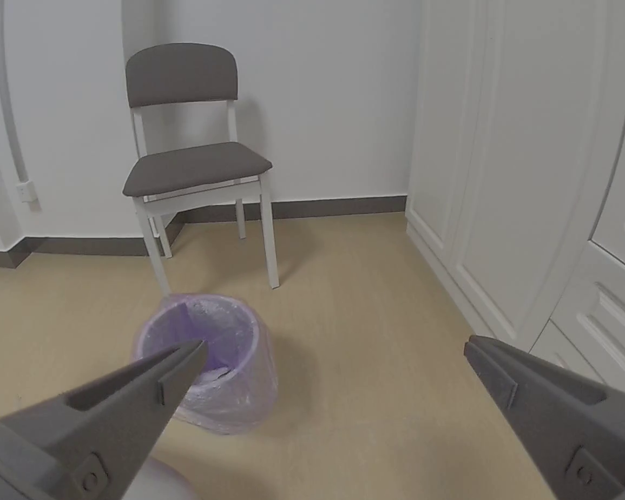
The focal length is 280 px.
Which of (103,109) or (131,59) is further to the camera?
(103,109)

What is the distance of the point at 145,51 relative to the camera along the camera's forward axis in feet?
2.312

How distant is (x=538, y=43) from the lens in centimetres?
34.7

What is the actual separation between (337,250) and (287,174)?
430mm

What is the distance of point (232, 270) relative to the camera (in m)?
1.047

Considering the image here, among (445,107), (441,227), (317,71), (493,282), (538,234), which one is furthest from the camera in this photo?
(317,71)

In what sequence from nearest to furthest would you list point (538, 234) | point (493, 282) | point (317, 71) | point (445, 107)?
1. point (538, 234)
2. point (493, 282)
3. point (445, 107)
4. point (317, 71)

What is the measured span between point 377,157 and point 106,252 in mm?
1310

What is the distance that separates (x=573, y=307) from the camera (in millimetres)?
384

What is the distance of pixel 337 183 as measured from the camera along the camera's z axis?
1.313 m

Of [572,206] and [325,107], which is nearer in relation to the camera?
[572,206]

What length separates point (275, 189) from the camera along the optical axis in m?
1.304

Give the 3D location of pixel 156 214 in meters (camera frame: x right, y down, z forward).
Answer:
(-0.396, -0.081, 0.658)

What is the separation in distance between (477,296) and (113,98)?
4.340 ft

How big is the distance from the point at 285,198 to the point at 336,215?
269 millimetres

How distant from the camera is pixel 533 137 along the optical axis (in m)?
0.435

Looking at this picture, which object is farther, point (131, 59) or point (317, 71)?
point (317, 71)

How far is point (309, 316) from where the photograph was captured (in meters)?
0.862

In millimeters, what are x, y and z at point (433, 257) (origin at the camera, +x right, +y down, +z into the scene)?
(446, 35, 992)

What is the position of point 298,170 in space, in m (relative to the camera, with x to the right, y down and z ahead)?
(-0.065, -0.364, 1.263)

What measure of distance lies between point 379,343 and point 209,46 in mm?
1102

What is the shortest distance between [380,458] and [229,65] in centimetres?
121.0

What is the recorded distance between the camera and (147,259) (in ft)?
3.592
